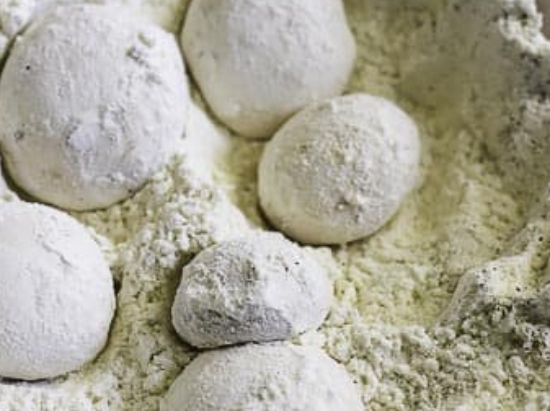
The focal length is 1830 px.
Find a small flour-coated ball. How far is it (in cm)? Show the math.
Pixel: (88, 105)
Opposite edges: (41, 199), (133, 17)
Apparent span = √((133 − 41)² + (199 − 17)²) = 204 px
True span ≈ 4.4 cm
Distance from the camera = focal length × true span / apparent span = 1830 × 4.4 / 204 = 39.5 cm
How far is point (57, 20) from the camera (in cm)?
40.1
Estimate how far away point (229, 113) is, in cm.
40.9
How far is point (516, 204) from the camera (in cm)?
39.7
